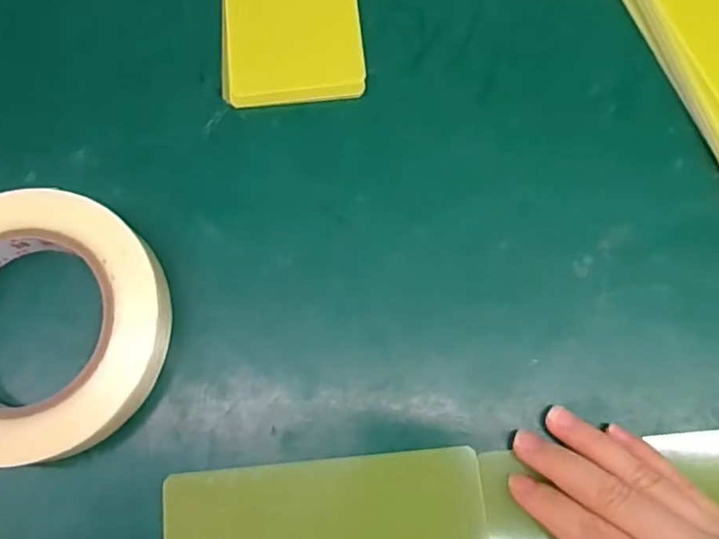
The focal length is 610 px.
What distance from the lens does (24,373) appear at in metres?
0.286

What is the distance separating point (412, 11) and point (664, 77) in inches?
5.19

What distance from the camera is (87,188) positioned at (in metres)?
0.297

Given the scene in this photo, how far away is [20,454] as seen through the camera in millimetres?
246

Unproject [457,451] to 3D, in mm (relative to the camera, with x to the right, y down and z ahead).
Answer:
(43, 80, 266)

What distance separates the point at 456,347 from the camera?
0.278 m

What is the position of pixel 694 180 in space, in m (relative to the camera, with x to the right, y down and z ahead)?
(0.161, -0.043, 0.294)

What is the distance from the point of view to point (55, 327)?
0.289 metres

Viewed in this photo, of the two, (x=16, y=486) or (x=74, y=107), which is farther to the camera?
(x=74, y=107)

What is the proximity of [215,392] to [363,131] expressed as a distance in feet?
0.477

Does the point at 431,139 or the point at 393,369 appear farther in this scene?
the point at 431,139

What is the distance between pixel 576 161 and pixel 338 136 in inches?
4.65

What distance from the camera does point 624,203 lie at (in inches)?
11.52

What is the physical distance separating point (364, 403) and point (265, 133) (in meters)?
0.141

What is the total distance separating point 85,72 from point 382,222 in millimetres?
174

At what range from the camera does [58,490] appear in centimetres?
26.6

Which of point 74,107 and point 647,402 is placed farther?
point 74,107

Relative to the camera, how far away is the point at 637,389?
27.0cm

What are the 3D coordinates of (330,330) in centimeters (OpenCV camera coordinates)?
(-1.4, 2.9, 28.3)

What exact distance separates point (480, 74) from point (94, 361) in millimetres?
230

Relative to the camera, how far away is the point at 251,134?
30.6 centimetres
